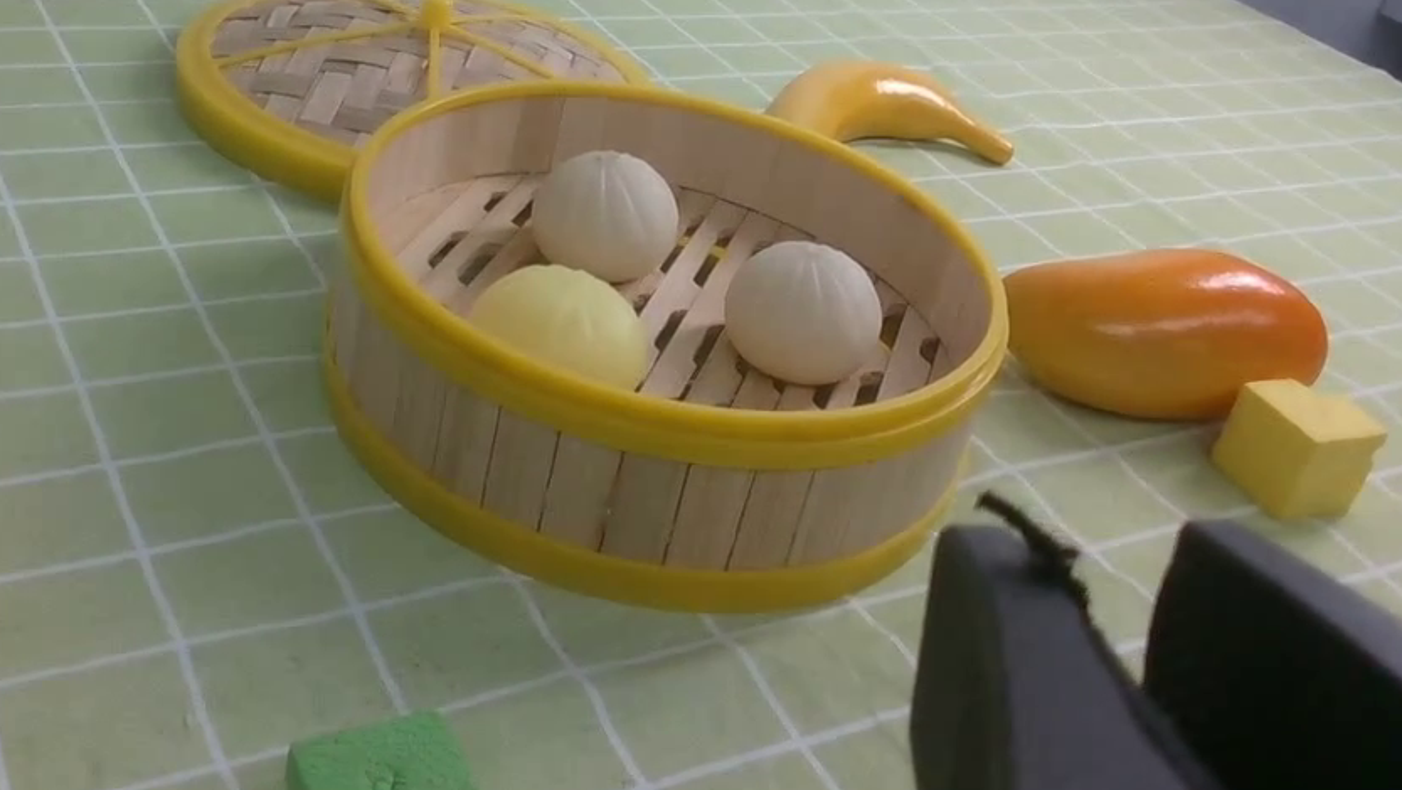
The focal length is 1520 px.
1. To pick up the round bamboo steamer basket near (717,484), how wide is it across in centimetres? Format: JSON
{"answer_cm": 19.1}
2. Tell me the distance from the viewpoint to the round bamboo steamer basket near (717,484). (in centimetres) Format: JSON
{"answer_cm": 41.2}
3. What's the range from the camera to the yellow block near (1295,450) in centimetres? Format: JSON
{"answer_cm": 51.5}
